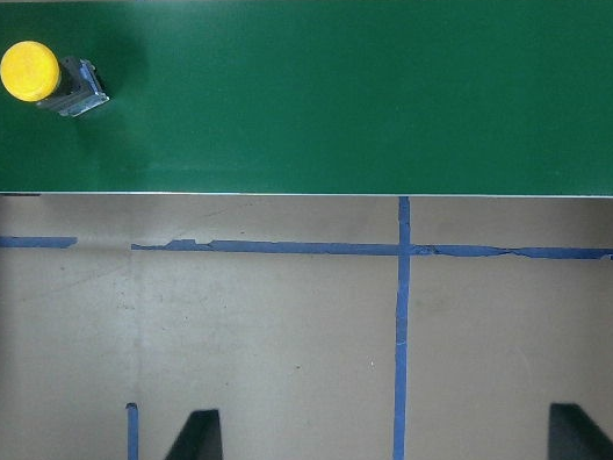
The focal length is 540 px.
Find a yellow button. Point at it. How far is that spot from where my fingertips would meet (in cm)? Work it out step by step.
Where the fingertips would meet: at (382, 422), depth ≈ 16.0 cm
Yellow button: at (30, 70), depth ≈ 35.5 cm
Ahead = object depth - fingertip depth = 35.5 - 16.0 = 19.5 cm
Right of the fingertips ≈ -22.0 cm
Down from the fingertips ≈ -16.0 cm
Straight-line distance = √(ahead² + right² + down²) = √(19.5² + (-22.0)² + (-16.0)²) = 33.5 cm
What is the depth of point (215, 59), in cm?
41.1
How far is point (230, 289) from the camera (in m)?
0.49
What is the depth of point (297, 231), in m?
0.48
